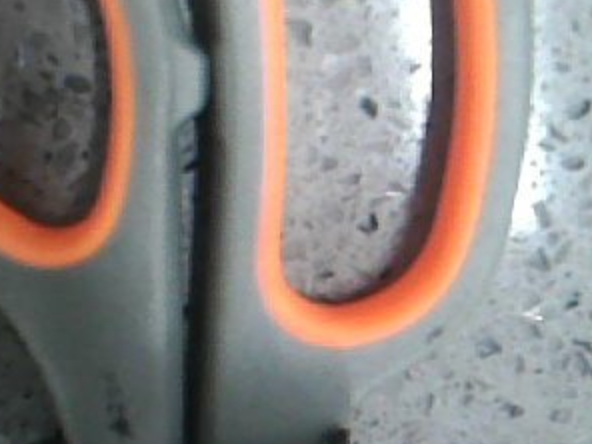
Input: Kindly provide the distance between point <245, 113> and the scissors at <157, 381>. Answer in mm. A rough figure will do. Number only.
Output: 30
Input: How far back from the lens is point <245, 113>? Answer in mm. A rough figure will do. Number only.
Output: 102
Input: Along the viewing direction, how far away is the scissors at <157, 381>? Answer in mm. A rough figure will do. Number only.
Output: 103
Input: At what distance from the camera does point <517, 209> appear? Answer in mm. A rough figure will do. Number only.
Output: 119
